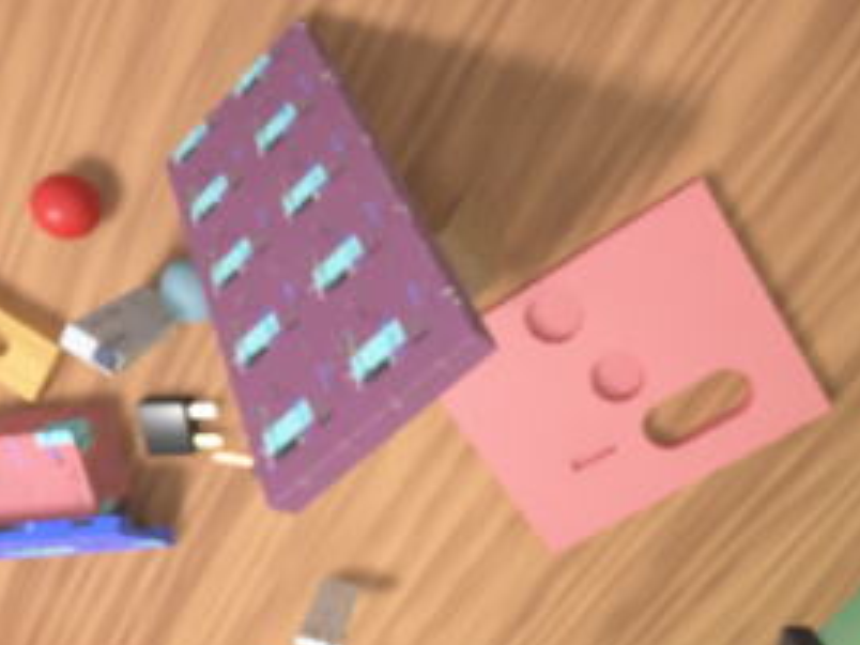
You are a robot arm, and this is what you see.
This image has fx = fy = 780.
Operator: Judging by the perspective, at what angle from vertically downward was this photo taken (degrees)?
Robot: 18 deg
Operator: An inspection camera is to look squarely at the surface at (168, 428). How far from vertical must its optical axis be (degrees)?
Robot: 1 deg
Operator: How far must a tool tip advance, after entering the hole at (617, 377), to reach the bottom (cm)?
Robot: 1.1 centimetres
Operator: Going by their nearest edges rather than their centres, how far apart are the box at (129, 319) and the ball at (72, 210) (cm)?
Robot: 4.0 centimetres
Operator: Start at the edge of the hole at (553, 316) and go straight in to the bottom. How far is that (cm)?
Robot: 1.0 centimetres
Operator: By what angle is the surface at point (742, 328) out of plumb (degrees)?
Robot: 90 deg
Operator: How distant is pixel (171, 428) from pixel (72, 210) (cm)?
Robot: 15.2 centimetres
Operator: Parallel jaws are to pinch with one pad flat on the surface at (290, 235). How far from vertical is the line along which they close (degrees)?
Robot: 49 deg
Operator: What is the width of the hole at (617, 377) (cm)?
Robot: 3.4 centimetres
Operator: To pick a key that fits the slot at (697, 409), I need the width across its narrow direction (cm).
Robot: 3.4 centimetres
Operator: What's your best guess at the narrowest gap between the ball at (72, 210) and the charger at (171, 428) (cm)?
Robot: 11.1 centimetres
